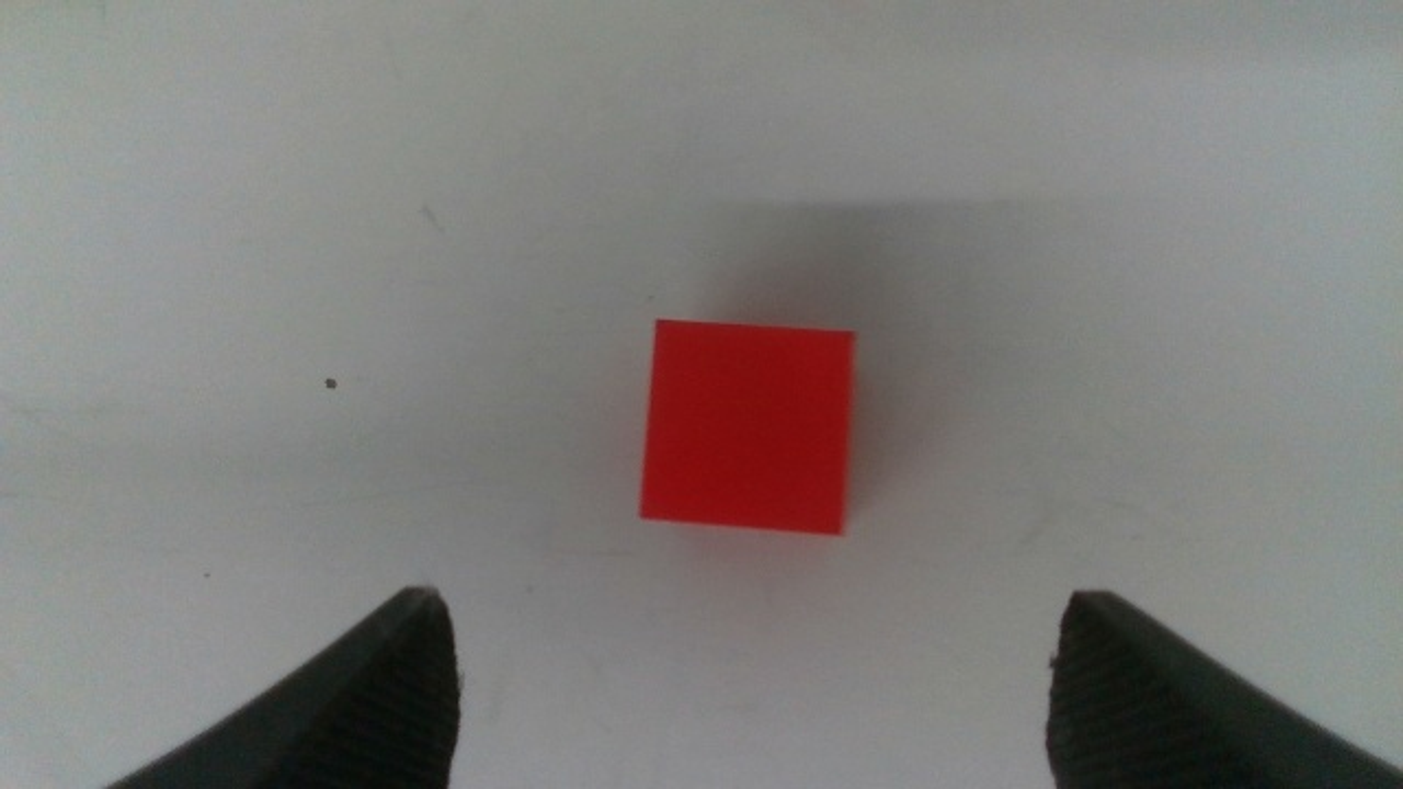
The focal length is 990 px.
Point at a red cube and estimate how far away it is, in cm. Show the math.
Position in the image: (753, 382)
Endpoints: (741, 525), (756, 326)
Apparent span = √((756 - 741)² + (525 - 326)²) = 200 px
Real span ≈ 4.8 cm
Distance = focal length × real span / apparent span = 990 × 4.8 / 200 = 23.8 cm
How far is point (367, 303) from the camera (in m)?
0.306
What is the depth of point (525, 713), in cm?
28.5
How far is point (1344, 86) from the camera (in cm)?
28.2
